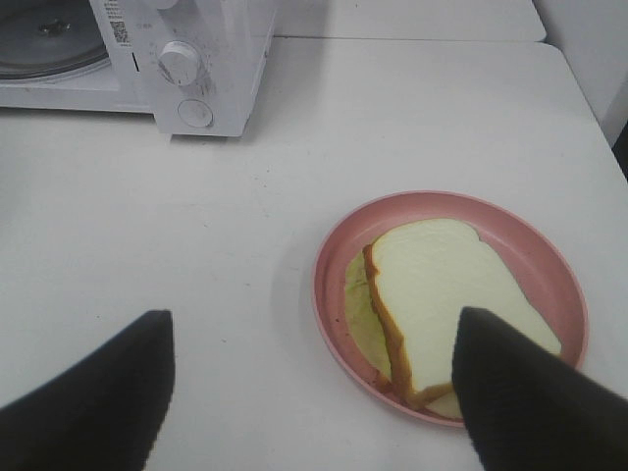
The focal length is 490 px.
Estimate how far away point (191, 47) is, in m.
0.454
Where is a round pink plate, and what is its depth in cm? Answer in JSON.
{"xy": [546, 279], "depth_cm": 41.0}
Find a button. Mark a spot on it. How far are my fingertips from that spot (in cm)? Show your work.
Where the fingertips would meet: pixel (314, 343), depth ≈ 12.0 cm
Button: pixel (197, 115), depth ≈ 51.4 cm
Forward = object depth - fingertip depth = 51.4 - 12.0 = 39.4 cm
Right of the fingertips ≈ -12.2 cm
Down from the fingertips ≈ -13.7 cm
Total distance = √(forward² + right² + down²) = √(39.4² + (-12.2)² + (-13.7)²) = 43.5 cm
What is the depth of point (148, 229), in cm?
46.9
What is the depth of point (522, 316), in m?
0.342
